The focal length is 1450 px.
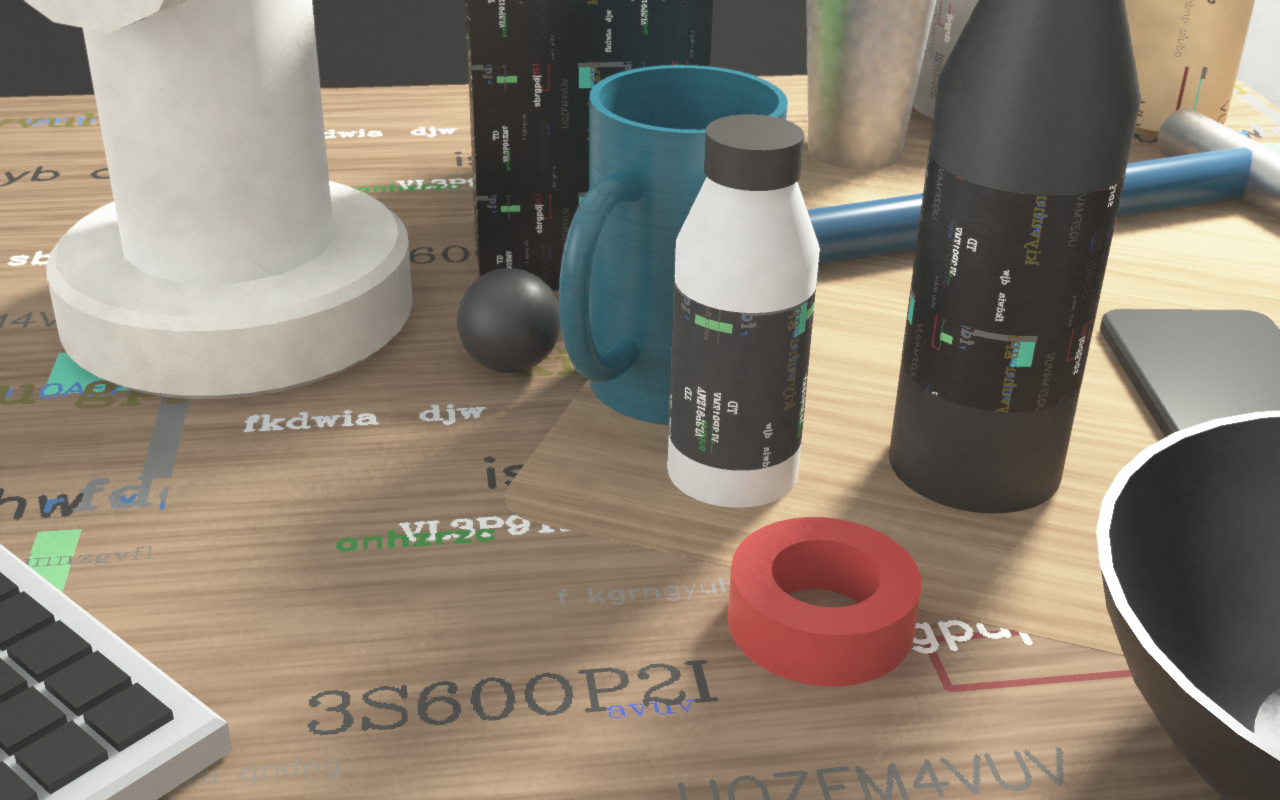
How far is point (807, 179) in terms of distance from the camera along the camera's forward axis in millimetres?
730

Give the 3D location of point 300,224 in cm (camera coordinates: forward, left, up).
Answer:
(54.9, 12.9, 6.7)

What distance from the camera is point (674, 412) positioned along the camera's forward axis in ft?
1.59

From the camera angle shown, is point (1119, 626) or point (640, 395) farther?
point (640, 395)

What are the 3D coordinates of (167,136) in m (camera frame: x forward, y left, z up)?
(0.511, 0.167, 0.093)

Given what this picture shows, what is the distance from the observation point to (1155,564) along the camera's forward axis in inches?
16.08

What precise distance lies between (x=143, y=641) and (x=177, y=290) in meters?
0.16

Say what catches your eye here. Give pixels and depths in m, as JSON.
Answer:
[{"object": "ball", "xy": [508, 320], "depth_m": 0.534}, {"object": "bottle", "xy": [742, 318], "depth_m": 0.449}]

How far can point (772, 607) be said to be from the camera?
0.41 m

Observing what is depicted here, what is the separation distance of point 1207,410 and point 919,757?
21.4 centimetres

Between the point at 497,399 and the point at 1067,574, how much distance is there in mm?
214

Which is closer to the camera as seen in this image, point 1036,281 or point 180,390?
point 1036,281

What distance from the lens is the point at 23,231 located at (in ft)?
2.16

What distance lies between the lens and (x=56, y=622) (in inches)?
15.88

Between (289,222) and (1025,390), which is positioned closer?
(1025,390)

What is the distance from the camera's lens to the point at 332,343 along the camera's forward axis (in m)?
0.54

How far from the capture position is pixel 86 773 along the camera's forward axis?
0.36m

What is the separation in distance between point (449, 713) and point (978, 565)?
17.5 cm
